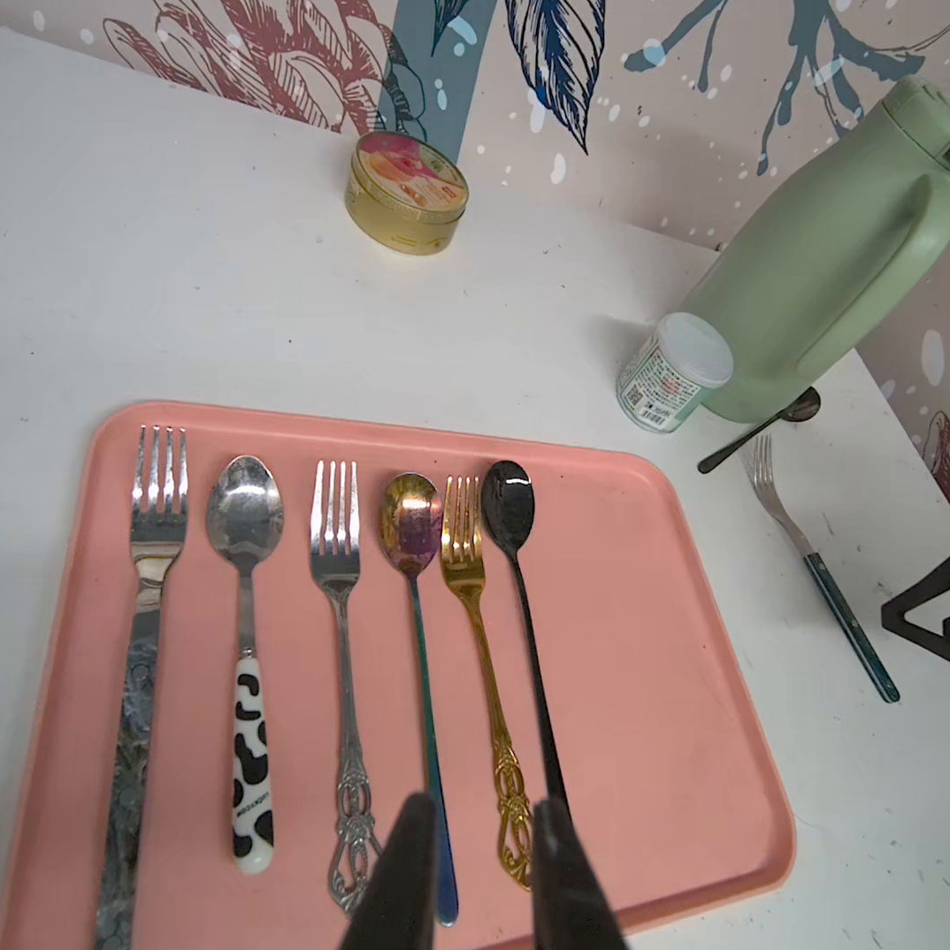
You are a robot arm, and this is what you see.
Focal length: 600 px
Question: closest to cam between the black spoon seen at (509,497) and the small white-lidded jar seen at (680,364)? Reply in plain English.
Answer: Comparing how far the black spoon seen at (509,497) and the small white-lidded jar seen at (680,364) are from the camera, the nearer is the black spoon.

Question: Can I get the width of the small white-lidded jar seen at (680,364)? [m] Reply in plain English.
Answer: The small white-lidded jar seen at (680,364) is approximately 0.061 m in width.

Question: Report the depth value at the iridescent spoon seen at (409,526). [m] Reply in plain English.
Answer: In camera coordinates, the iridescent spoon seen at (409,526) has a depth of 0.338 m.

